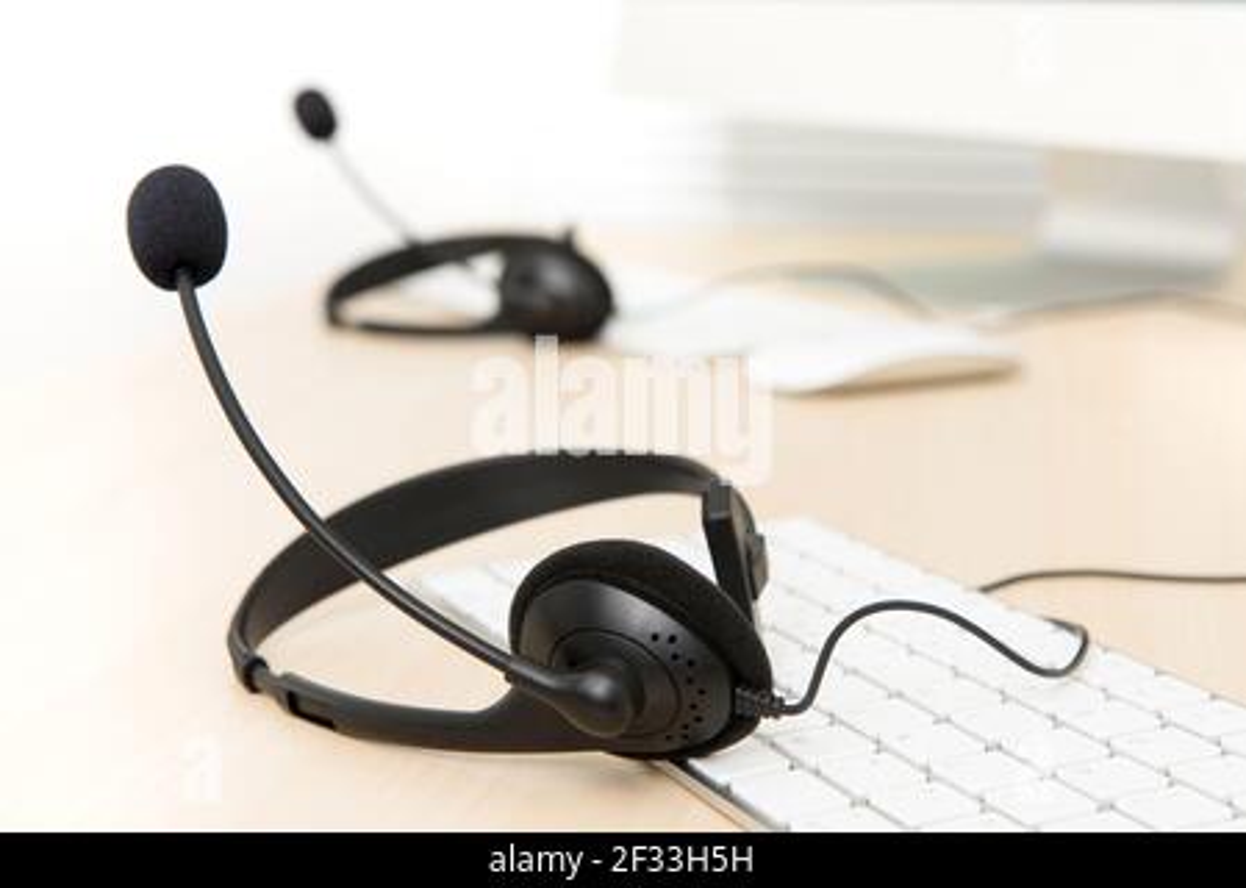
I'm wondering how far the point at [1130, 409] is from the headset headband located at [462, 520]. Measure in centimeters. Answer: 30.6
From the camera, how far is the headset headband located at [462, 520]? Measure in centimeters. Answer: 72.3
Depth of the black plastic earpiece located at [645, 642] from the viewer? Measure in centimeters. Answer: 56.1
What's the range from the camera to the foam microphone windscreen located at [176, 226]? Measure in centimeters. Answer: 58.9
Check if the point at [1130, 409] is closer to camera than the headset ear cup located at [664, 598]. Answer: no
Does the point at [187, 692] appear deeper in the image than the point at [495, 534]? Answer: no
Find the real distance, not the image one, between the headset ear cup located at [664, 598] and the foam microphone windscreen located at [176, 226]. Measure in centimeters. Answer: 14.1
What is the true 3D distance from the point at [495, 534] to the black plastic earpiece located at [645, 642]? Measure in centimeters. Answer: 19.4
